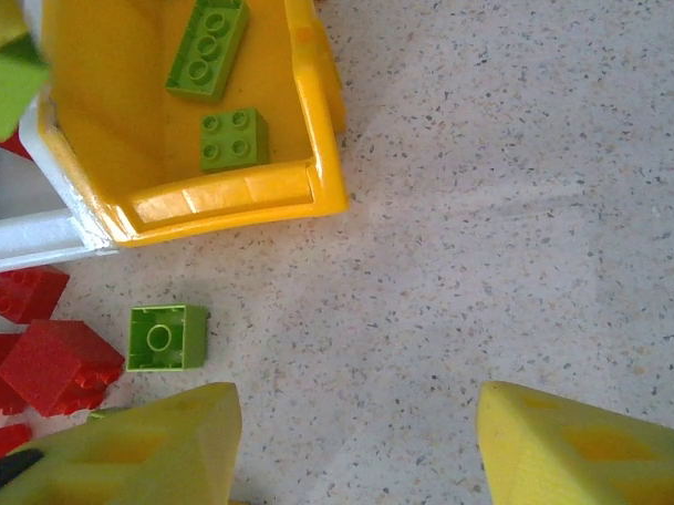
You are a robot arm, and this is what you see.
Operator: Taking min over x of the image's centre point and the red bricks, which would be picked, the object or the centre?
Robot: the object
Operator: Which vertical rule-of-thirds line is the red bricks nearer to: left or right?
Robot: left
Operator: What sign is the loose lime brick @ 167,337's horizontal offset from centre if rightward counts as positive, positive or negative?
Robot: negative
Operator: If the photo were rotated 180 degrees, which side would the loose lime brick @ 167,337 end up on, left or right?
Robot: right
